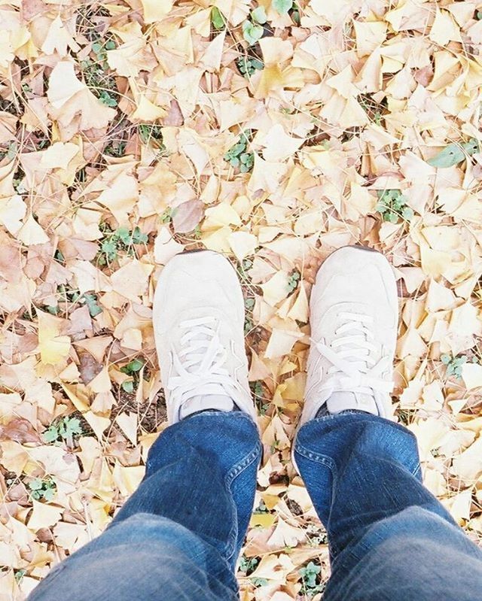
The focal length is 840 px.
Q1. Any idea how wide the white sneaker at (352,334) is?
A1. 9.8 cm

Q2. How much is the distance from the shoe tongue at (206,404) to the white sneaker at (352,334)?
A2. 19.1 cm

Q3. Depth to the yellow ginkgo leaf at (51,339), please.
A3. 96.9 cm

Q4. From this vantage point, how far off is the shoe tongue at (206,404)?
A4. 95.1 cm

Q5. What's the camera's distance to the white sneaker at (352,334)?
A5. 98.6 cm

